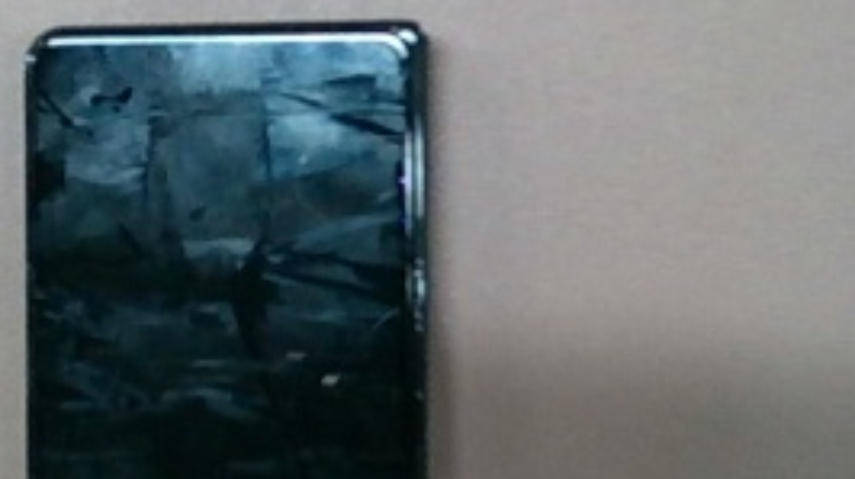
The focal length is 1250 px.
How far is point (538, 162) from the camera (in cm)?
22.3
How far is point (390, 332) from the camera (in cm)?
21.2
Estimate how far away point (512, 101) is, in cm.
22.4
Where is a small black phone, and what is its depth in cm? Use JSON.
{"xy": [226, 175], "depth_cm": 21.6}
